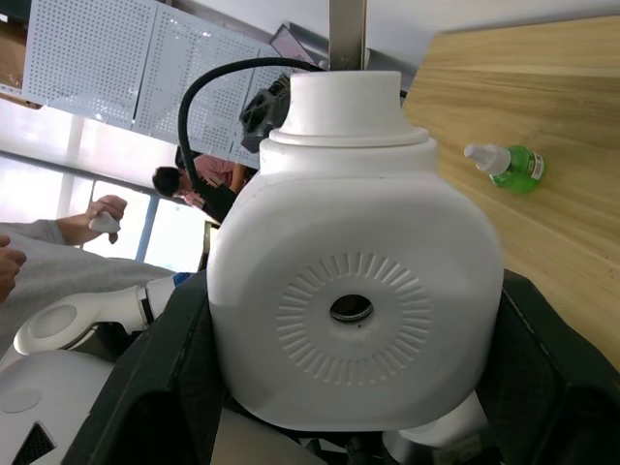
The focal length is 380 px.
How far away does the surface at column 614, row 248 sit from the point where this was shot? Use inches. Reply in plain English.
Its depth is about 11.5 inches.
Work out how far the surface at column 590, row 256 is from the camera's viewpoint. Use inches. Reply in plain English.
Estimated at 12.1 inches.
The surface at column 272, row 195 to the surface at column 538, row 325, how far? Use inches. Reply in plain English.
2.0 inches or so.
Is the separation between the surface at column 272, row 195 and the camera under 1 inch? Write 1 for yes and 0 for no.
0
